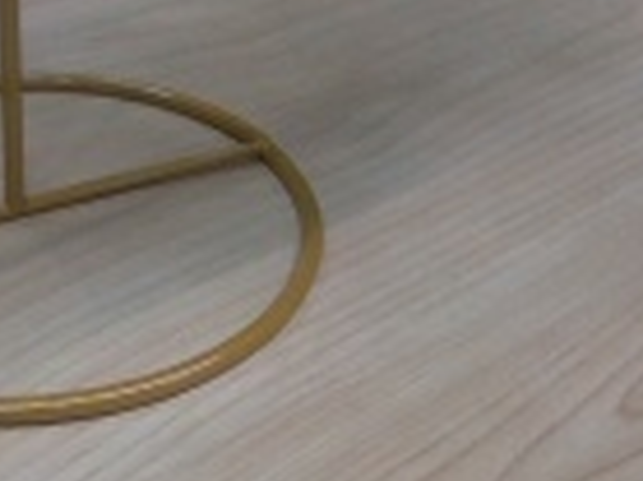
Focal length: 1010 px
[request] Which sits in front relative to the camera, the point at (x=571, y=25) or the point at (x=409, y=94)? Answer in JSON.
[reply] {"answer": "point at (x=409, y=94)"}
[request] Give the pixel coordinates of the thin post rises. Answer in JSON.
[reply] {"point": [11, 247]}
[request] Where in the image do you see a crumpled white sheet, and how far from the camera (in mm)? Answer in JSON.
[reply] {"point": null, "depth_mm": null}
